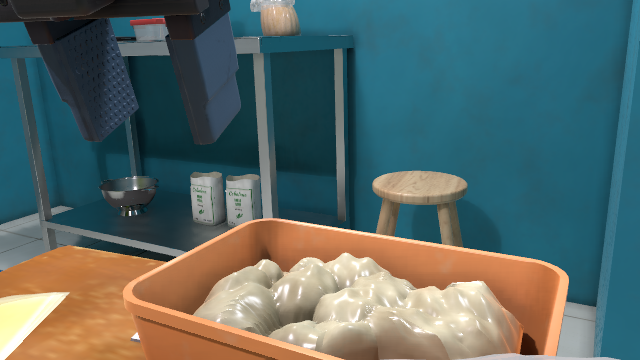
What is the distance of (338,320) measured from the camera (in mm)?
162

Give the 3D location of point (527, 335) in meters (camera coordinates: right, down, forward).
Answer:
(0.074, 0.055, 0.184)

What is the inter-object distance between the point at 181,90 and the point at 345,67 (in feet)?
5.624

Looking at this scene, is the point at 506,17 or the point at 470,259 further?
the point at 506,17

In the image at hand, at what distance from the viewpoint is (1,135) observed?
8.811ft

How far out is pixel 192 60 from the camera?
21.6cm

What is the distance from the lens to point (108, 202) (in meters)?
2.137

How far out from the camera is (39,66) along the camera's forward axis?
2.808m

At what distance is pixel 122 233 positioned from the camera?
1963mm

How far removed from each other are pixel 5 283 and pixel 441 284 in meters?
0.243

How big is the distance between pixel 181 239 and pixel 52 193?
1.505 metres

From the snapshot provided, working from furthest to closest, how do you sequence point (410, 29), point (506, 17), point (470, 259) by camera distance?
point (410, 29), point (506, 17), point (470, 259)

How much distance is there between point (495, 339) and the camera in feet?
0.502

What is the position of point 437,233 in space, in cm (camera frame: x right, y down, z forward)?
(43.9, 20.0, 192.9)

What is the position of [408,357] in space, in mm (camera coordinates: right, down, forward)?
(26, 52, 152)

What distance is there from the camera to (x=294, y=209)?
2219 millimetres

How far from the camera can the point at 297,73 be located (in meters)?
2.051

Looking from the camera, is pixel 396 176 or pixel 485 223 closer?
pixel 396 176

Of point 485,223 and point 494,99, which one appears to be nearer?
point 494,99

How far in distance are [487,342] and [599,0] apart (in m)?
1.661

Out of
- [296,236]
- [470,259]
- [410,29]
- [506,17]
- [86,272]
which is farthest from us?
[410,29]

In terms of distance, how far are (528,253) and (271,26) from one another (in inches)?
46.33

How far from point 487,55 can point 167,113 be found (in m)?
1.474
